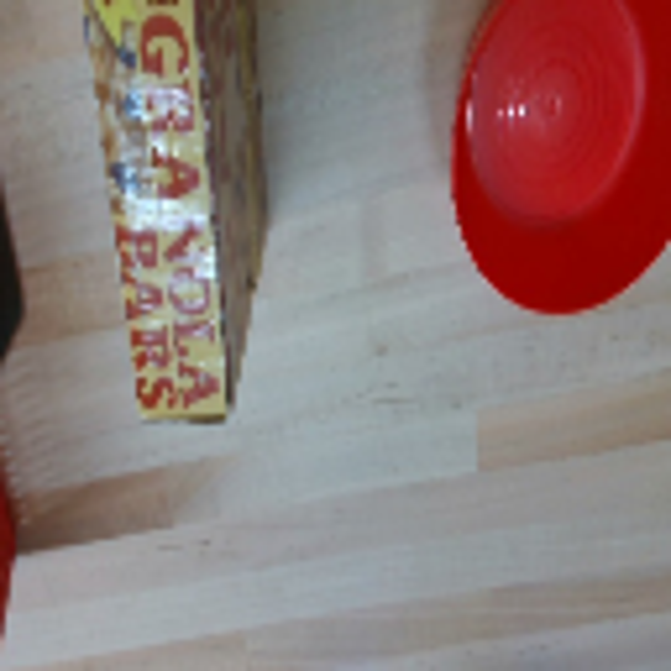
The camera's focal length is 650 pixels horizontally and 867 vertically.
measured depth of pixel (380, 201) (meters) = 0.334
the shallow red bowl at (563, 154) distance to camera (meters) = 0.326
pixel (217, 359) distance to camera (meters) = 0.196
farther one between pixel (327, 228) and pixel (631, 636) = pixel (631, 636)
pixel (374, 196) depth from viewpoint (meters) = 0.333
